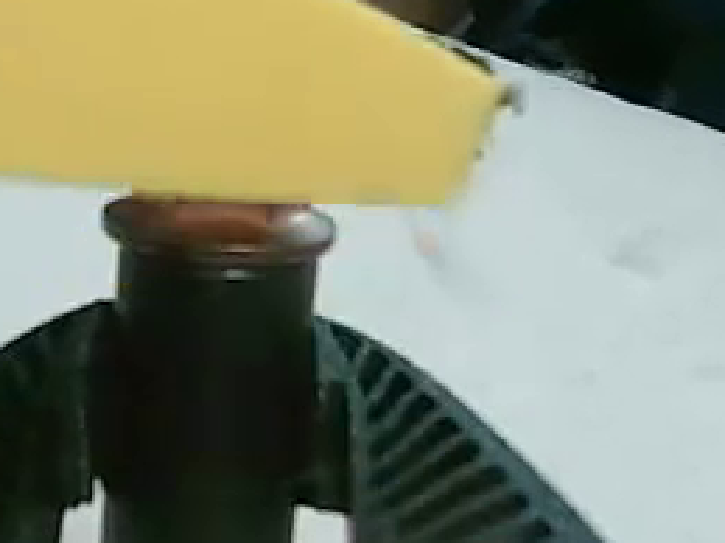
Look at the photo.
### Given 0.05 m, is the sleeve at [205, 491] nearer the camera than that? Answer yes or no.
no

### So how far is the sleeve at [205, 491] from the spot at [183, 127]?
0.039 m

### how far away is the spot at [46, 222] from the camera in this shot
0.415 m

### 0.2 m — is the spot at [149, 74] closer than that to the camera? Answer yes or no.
yes

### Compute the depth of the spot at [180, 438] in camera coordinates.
0.124 m

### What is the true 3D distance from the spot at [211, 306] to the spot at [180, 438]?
0.014 m

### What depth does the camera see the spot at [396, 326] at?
0.394 m

